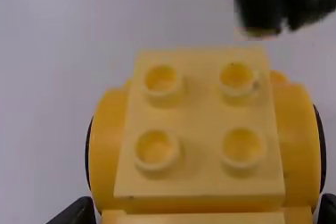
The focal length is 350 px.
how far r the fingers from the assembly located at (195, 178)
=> 3.4 cm
